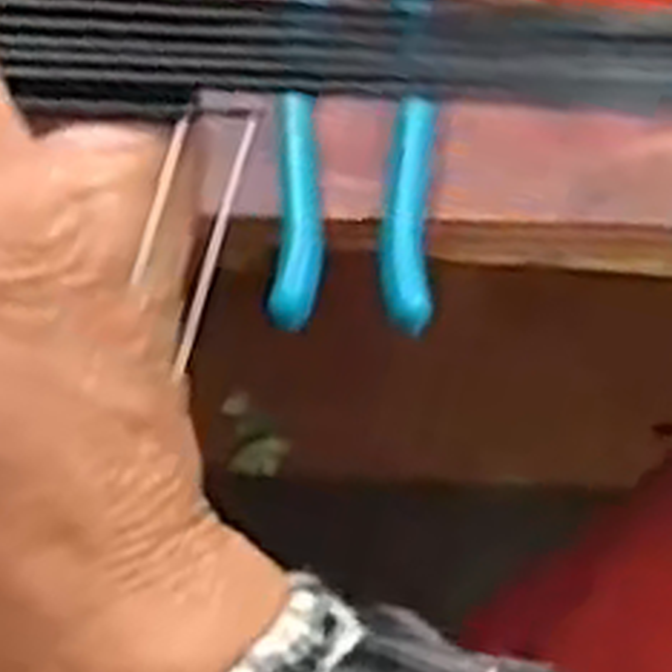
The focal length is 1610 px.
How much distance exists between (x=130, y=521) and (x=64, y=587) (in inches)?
0.58

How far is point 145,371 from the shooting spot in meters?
0.262

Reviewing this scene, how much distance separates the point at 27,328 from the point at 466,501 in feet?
3.027

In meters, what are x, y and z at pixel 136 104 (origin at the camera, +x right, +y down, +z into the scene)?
(-0.034, -0.040, 0.274)

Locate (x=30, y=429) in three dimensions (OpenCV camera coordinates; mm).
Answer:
(-48, 14, 251)

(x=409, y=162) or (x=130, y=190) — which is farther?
(x=409, y=162)

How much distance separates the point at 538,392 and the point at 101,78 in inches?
39.04

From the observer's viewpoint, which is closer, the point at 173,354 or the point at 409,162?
the point at 173,354

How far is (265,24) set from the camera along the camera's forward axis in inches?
11.11

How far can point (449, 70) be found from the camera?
0.286m

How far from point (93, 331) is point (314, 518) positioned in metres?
0.938

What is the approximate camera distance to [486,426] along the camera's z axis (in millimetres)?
1245

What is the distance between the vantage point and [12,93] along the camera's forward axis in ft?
0.867

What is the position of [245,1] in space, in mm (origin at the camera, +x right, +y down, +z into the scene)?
(-16, -59, 283)

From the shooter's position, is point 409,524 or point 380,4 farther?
point 409,524

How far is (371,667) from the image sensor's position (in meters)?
0.268

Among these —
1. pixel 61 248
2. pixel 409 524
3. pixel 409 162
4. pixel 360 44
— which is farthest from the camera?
pixel 409 524

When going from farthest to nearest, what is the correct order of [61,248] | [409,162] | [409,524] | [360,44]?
[409,524]
[409,162]
[360,44]
[61,248]

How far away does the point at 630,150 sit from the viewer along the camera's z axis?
15.98 inches

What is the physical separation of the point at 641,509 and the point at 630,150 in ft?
0.889

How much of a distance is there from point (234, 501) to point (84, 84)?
3.054 feet

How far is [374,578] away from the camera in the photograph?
1.168 metres

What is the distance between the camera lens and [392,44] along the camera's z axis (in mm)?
286
